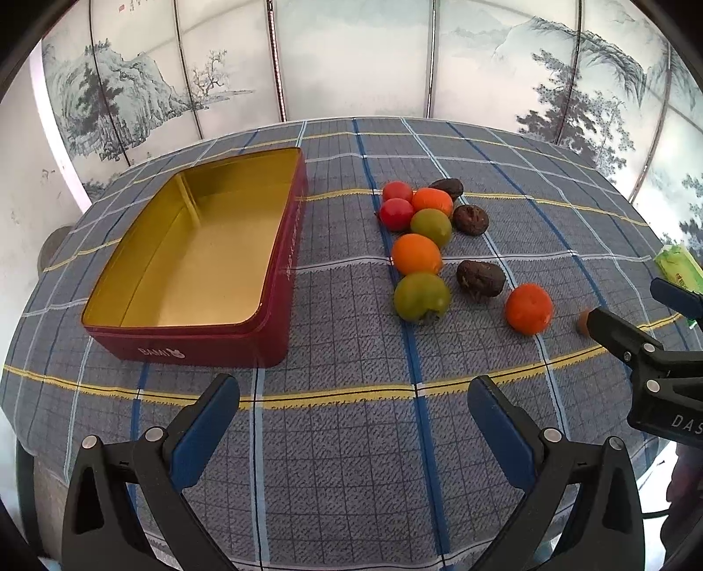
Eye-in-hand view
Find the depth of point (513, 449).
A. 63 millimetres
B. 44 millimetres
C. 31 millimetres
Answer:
A.
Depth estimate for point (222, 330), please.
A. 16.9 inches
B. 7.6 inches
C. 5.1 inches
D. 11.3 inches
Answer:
C.
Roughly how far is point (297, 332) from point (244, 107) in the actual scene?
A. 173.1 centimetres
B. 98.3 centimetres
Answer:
B.
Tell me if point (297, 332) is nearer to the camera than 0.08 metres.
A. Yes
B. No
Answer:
B.
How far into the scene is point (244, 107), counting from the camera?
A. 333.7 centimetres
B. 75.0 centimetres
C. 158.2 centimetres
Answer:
B.
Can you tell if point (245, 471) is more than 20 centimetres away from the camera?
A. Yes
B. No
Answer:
B.
